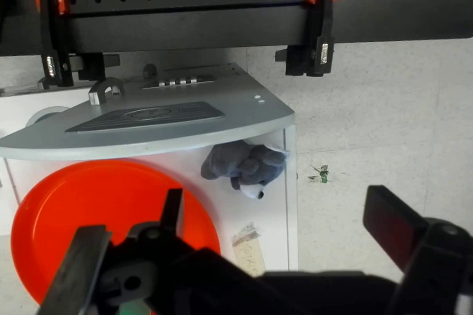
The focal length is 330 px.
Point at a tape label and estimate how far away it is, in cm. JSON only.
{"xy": [248, 254], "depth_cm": 31.2}
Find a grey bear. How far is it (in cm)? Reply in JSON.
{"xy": [243, 166], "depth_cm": 24.8}
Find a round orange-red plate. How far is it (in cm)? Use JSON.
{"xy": [106, 195], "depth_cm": 28.9}
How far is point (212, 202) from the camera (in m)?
0.294
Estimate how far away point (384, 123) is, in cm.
109.4
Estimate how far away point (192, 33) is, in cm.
35.2
